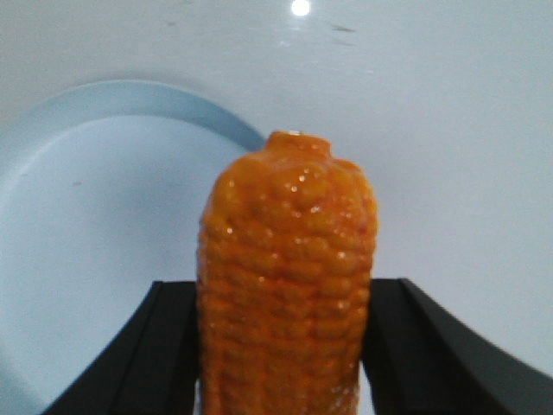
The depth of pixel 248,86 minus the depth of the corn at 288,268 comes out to 13 cm.
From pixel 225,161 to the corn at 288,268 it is 13 cm.
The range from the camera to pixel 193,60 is 22 cm.
